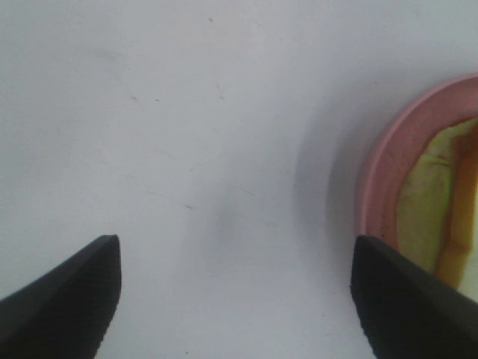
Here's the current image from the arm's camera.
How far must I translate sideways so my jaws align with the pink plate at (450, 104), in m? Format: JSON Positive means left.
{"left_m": -0.153}
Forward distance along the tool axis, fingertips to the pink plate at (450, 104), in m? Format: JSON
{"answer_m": 0.160}
